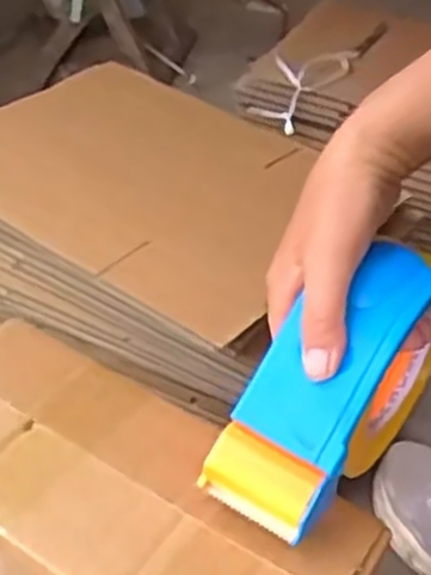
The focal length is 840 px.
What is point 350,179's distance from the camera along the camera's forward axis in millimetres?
415

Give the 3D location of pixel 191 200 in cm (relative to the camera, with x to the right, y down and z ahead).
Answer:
(-2.1, -7.6, 75.9)

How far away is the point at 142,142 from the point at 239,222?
154 millimetres

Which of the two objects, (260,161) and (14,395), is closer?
(14,395)

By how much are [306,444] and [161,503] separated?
0.268 ft

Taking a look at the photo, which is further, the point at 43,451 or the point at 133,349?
the point at 133,349

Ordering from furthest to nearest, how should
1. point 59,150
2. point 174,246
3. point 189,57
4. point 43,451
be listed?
point 189,57 > point 59,150 > point 174,246 > point 43,451

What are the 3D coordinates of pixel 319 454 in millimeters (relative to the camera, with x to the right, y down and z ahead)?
(51, 82, 406)

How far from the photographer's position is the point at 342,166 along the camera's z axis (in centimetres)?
41.7

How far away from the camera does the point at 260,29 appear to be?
60.09 inches

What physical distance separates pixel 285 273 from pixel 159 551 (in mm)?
156

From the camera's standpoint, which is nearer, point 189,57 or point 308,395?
point 308,395

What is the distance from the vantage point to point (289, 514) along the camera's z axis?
406 millimetres

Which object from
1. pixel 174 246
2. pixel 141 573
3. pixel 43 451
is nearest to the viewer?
pixel 141 573

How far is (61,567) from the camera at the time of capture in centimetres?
39.4

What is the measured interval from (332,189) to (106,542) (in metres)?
0.205

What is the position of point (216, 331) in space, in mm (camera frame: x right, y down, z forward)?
(1, 34, 632)

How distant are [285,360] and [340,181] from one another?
9.1cm

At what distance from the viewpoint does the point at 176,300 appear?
65.3 centimetres

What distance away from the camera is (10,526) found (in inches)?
15.96

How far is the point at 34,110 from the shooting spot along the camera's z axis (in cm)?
84.3

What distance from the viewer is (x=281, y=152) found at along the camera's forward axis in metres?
0.838

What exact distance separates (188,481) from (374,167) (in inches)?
7.26
